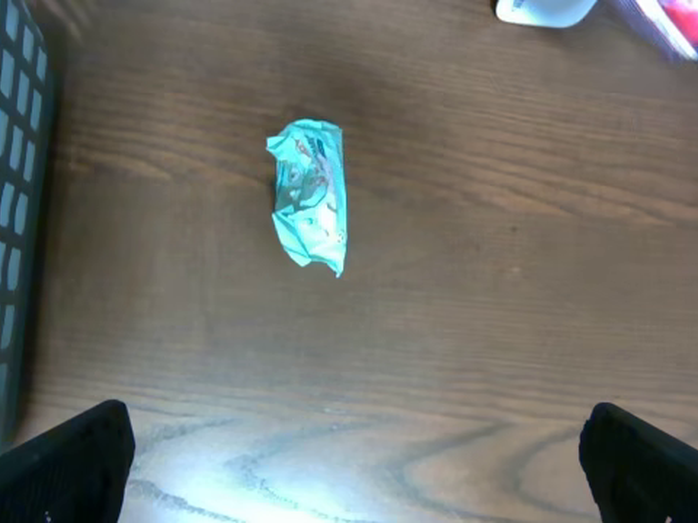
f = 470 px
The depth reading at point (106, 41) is 38.7cm.
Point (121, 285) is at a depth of 35.9cm.
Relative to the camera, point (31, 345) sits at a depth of 34.3cm.
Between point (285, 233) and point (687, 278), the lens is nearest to point (285, 233).
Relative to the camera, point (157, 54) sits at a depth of 39.1cm.
